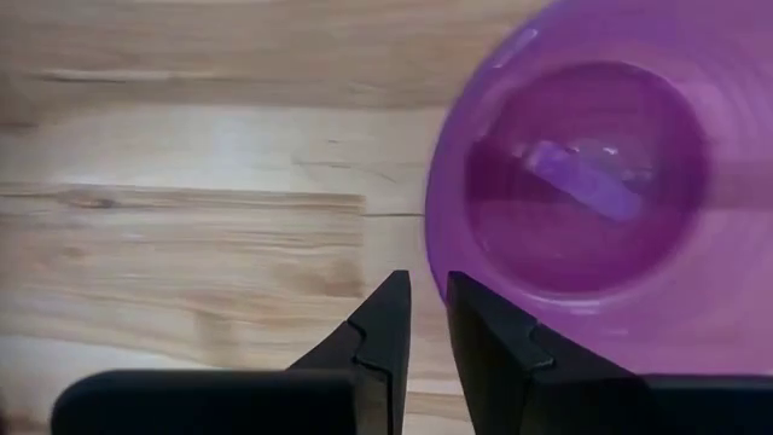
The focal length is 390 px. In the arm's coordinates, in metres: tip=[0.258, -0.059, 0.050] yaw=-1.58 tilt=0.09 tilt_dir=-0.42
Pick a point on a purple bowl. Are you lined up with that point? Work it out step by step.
Purple bowl: pixel (580, 181)
Going straight down, the gripper lands at: (410, 234)
Error right in the image ≈ 0.065 m
Error up in the image ≈ 0.023 m
Image right, in the arm's axes = (cos(yaw), sin(yaw)) = (cos(-1.58), sin(-1.58)) = (-0.009, -1.000)
Image up, in the arm's axes = (-sin(yaw), cos(yaw)) = (1.000, -0.009)
Move = error right * image right + error up * image up = 0.065 * (-0.009, -1.000) + 0.023 * (1.000, -0.009) = (0.022, -0.065) m
Goal = tip + move = (0.258, -0.059) + (0.022, -0.065) = (0.280, -0.124) m
Length of the move = sqrt(0.022^2 + (-0.065)^2) = 0.069 m
Lined up (within 0.02 m)? 0.069 >= 0.02, so no
